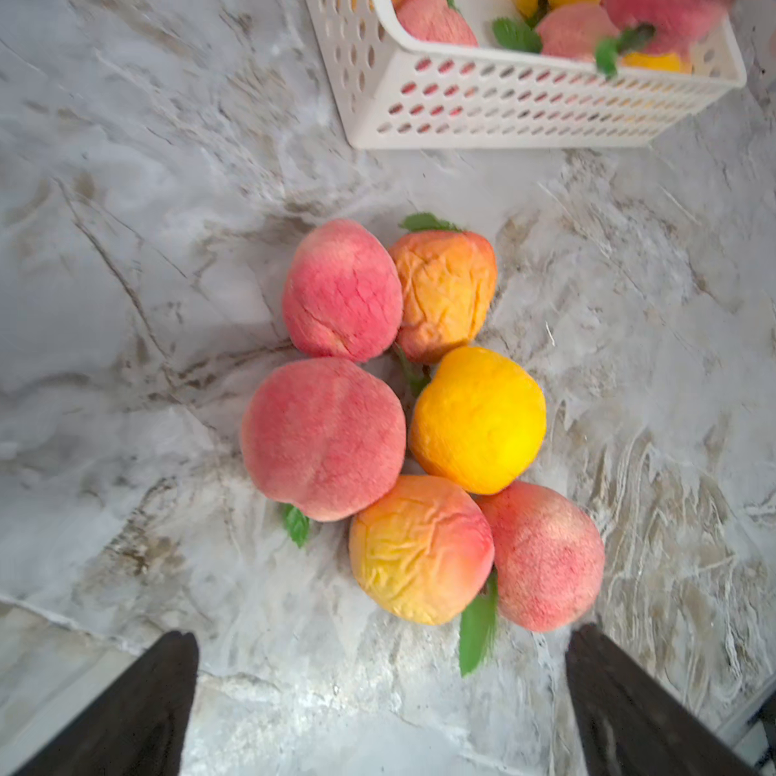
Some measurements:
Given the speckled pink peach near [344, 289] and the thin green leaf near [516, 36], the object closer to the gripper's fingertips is the speckled pink peach.
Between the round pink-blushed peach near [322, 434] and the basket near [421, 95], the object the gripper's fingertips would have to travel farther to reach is the basket.
